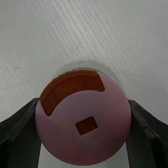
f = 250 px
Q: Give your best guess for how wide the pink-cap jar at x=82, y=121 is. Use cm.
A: 4.7 centimeters.
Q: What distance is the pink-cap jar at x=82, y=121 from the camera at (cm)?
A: 12.1 centimeters.
